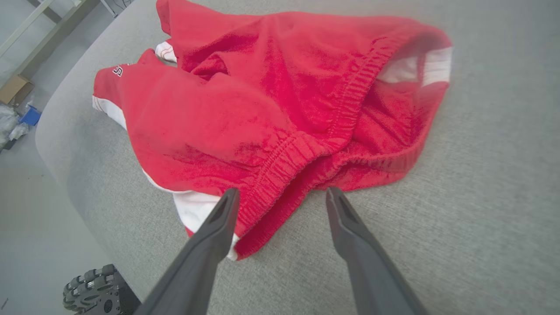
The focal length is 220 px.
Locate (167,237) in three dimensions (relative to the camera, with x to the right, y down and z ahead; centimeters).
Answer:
(-9.4, 6.7, 18.1)

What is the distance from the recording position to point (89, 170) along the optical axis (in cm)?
25.8

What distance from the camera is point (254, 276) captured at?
0.143 meters

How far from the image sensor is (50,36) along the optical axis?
172.0 cm

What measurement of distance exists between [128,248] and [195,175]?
12.4 cm

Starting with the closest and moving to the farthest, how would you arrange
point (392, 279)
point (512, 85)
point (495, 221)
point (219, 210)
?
1. point (392, 279)
2. point (219, 210)
3. point (495, 221)
4. point (512, 85)

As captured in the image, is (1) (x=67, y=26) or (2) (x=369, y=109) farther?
(1) (x=67, y=26)

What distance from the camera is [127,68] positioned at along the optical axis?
20.0 centimetres

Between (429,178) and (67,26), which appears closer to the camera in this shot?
(429,178)

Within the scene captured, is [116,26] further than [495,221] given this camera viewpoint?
Yes

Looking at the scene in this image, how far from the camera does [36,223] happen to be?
941mm

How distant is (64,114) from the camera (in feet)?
1.106

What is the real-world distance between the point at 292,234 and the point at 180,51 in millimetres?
191

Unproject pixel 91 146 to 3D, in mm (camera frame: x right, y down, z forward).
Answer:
(-241, -15, 271)

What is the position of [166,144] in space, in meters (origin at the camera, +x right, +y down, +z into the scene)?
(-0.077, -0.010, 0.148)

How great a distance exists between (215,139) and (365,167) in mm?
92

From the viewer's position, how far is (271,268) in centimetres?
14.1

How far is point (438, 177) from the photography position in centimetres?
12.5

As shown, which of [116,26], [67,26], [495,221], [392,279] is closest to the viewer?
[392,279]

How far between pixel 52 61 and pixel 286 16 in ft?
8.609

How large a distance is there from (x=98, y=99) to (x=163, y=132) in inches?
7.57

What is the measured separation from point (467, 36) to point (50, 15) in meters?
2.773

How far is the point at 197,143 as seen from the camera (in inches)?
5.29
